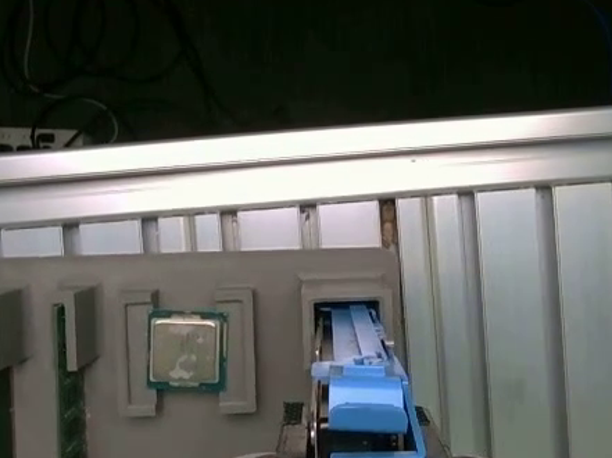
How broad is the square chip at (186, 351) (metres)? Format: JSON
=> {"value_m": 0.036}
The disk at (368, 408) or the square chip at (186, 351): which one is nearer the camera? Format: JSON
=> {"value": "disk"}
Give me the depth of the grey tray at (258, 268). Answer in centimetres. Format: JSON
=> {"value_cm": 26.8}
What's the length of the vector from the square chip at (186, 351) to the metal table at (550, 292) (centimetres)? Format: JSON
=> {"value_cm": 18.4}
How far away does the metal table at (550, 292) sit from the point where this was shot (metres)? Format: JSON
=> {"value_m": 0.282}
